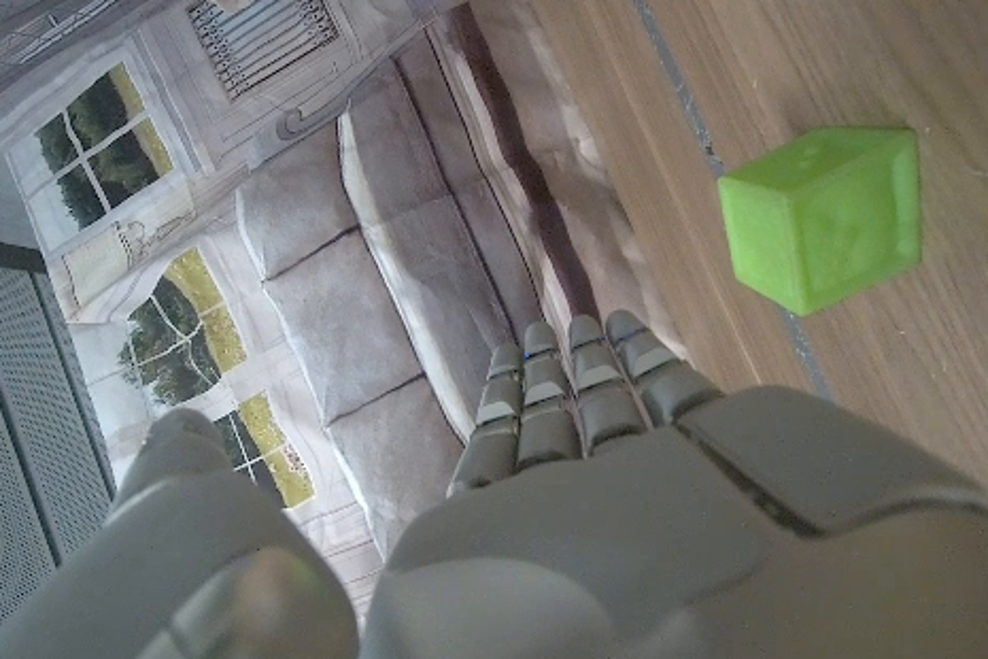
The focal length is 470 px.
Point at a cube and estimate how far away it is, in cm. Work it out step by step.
Location: (823, 217)
Edge pixels: (796, 139), (863, 288)
Apparent size = sqrt((863 - 796)^2 + (288 - 139)^2) = 163 px
Real size: about 7.0 cm
Distance = focal length * real size / apparent size = 470 * 7.0 / 163 = 20.2 cm
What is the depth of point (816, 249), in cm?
20.1
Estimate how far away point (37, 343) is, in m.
1.38
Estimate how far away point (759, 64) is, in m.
0.26
